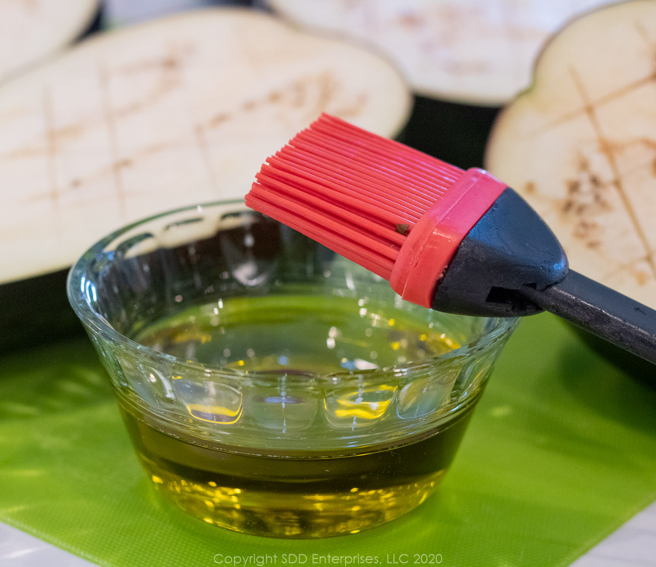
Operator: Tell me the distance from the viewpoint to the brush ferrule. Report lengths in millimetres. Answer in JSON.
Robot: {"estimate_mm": 225}
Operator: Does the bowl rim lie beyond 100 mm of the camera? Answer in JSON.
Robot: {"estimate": true}
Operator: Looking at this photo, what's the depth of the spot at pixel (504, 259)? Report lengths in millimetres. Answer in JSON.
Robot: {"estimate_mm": 224}
